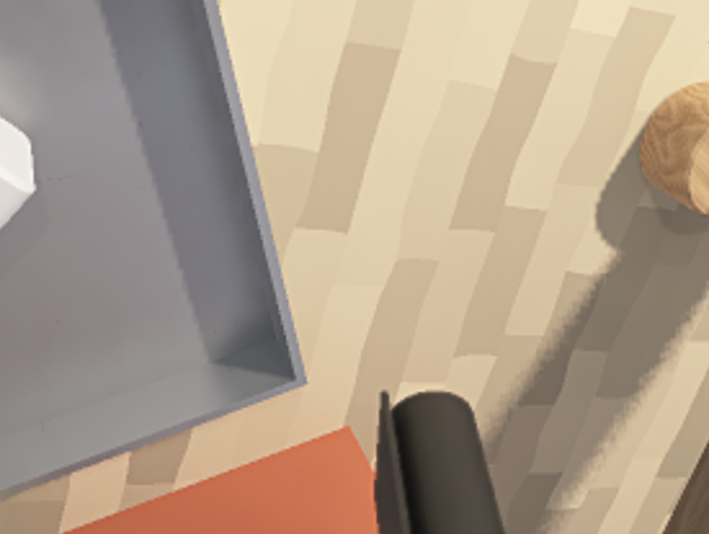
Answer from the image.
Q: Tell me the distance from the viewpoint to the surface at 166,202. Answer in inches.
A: 9.9 in
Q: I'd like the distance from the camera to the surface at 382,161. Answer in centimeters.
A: 27.7 cm
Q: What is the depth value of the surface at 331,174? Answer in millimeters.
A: 272 mm
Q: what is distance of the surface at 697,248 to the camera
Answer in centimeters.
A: 35.5 cm
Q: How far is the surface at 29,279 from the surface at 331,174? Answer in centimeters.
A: 9.9 cm
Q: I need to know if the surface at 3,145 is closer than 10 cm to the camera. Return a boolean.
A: false
